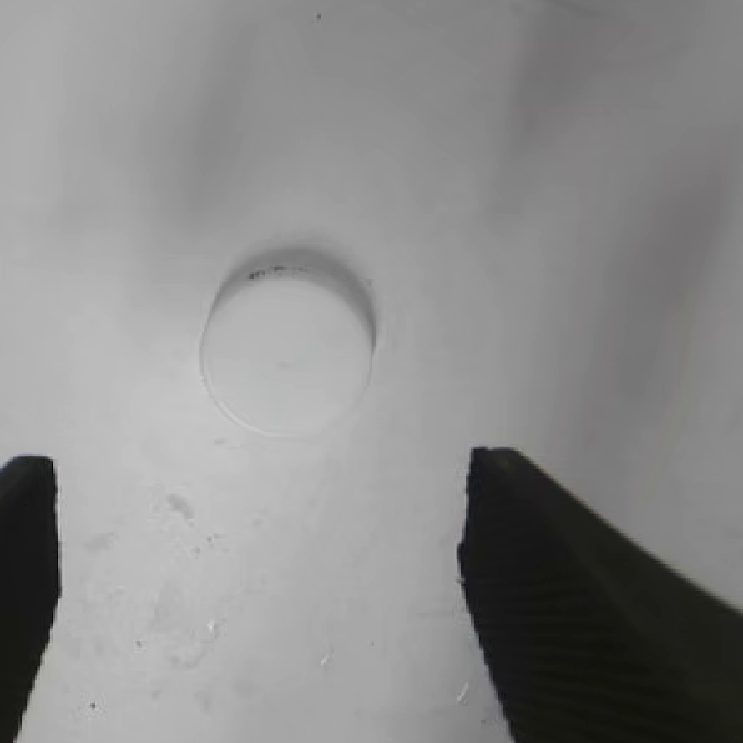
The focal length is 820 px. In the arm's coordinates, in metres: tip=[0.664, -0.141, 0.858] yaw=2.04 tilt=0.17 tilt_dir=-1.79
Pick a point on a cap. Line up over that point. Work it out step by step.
Cap: at (288, 349)
Spot straight below the gripper: (300, 345)
Error right in the picture ≈ -0.003 m
Error up in the picture ≈ -0.001 m
Picture right, in the arm's axes = (cos(yaw), sin(yaw)) = (cos(2.04), sin(2.04)) = (-0.452, 0.892)
Picture up, in the arm's axes = (-sin(yaw), cos(yaw)) = (-0.892, -0.452)
Move = error right · picture right + error up · picture up = -0.003 · (-0.452, 0.892) + (-0.001) · (-0.892, -0.452) = (0.002, -0.002) m
New position = tip + move = (0.664, -0.141) + (0.002, -0.002) = (0.666, -0.143) m
Length of the move = √(0.002² + (-0.002)²) = 0.003 m
Lined up before moving (within 0.02 m)? 0.003 < 0.02, so yes
